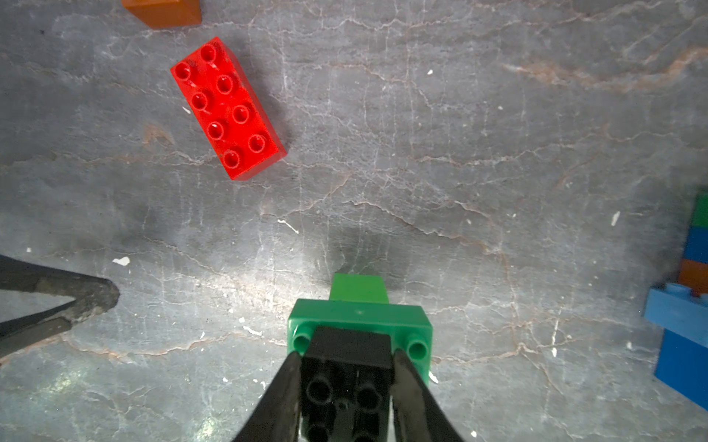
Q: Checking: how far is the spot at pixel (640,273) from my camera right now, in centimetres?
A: 15.9 centimetres or so.
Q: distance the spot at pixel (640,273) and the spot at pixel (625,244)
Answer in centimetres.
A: Best guess: 2.2 centimetres.
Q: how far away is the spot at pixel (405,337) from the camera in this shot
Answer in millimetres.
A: 106 millimetres or so.
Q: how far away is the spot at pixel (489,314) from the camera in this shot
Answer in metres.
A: It's about 0.166 metres away.
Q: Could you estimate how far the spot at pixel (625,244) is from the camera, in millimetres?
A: Close to 157 millimetres.
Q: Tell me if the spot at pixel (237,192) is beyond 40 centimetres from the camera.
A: No
